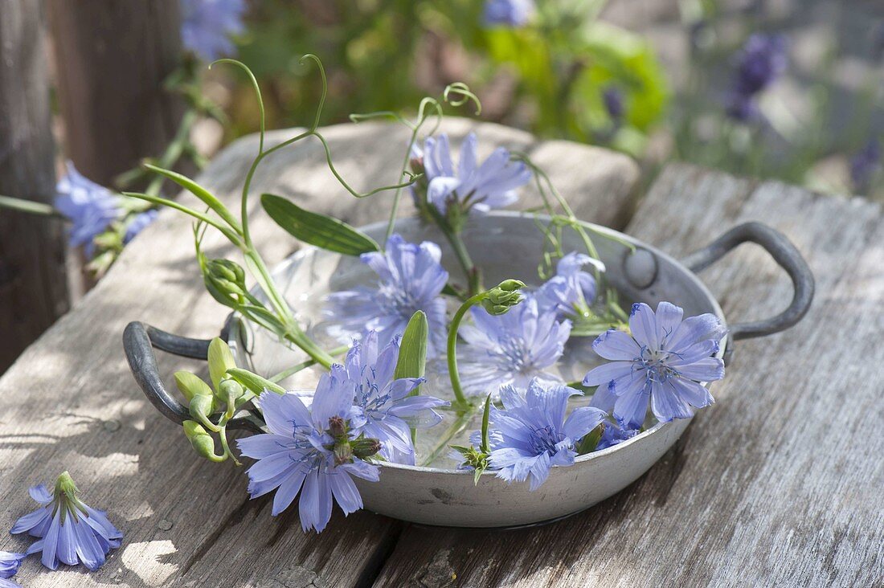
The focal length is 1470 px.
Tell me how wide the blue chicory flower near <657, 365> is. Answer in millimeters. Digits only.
37

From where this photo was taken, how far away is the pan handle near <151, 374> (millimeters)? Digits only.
376

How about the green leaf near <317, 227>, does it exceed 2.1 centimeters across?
no

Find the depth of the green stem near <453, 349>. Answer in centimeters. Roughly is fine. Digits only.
37

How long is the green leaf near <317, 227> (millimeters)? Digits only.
36

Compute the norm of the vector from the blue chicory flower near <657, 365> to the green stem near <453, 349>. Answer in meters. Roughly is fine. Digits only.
0.05

